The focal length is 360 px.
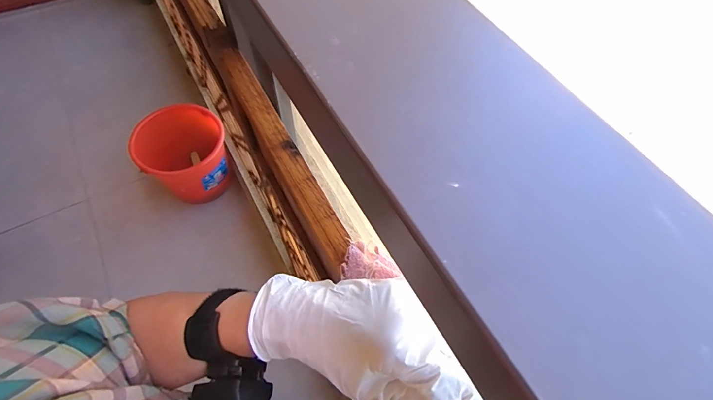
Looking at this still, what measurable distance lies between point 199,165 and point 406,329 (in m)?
1.231

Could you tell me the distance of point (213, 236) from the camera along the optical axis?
152.6 centimetres

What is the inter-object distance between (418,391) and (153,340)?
0.223 m

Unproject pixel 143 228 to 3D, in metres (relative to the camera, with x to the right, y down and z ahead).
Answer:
(-0.887, 0.117, 1.477)

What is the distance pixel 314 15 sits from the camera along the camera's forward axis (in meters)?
1.211

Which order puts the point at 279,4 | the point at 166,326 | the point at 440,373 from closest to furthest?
1. the point at 440,373
2. the point at 166,326
3. the point at 279,4

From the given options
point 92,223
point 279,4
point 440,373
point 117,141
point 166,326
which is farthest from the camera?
point 117,141

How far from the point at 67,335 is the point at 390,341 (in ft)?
0.764

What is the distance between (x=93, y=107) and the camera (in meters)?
1.744

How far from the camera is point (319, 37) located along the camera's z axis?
125.2 cm

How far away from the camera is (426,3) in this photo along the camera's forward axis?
3.858 ft

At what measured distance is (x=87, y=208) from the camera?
1.509 metres

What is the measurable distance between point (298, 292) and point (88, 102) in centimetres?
206.5

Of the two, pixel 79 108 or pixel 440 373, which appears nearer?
pixel 440 373

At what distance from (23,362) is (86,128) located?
73.34 inches

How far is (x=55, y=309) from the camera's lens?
0.245m

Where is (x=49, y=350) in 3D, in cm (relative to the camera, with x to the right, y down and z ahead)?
(-20.1, 9.9, 23.3)

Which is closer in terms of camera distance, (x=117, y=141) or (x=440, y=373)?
(x=440, y=373)

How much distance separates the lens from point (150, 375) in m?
0.292

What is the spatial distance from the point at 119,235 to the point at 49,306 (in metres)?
1.439

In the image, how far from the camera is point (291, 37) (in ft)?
3.994

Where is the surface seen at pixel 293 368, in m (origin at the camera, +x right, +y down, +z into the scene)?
(-0.223, 0.595, 1.257)

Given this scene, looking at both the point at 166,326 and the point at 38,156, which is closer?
the point at 166,326
